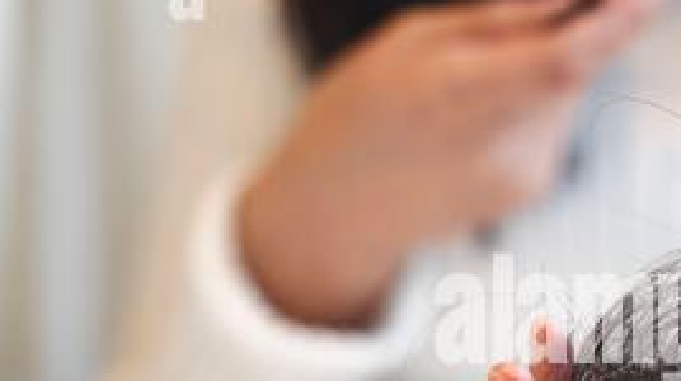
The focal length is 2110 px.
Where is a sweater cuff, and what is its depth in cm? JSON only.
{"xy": [280, 331], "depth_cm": 72.3}
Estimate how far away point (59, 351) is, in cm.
86.6
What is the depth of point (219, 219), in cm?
73.9
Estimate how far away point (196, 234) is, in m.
0.747
